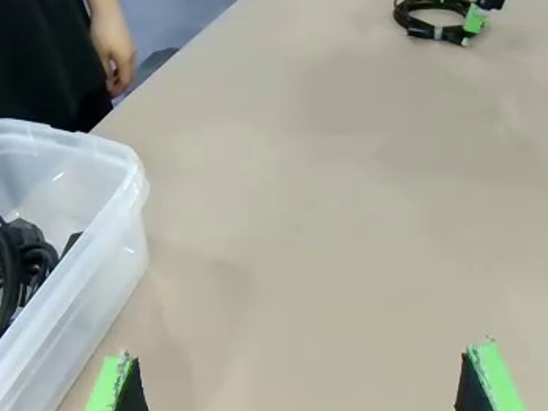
Estimate depth: the bin seen at (99, 282). [centimeters] Maybe 42.0 cm.
What's the depth to the point at (128, 270)? [centimeters] 46.2 cm from the camera.
Check whether the distance from the camera to the point at (391, 8) exceeds 170 cm. No.
If you measured from the camera, would the point at (383, 364) or the point at (433, 81) be closer? That would be the point at (383, 364).
Now find how far the bin seen at (99, 282) is from the point at (136, 192). [centimeters] Straight line: 7.4 cm.
does the point at (257, 279) exceed 26 cm in distance from the camera Yes.
In this picture, how far from the camera is the point at (178, 148)? [centimeters] The point at (178, 148) sits about 63.0 cm away.
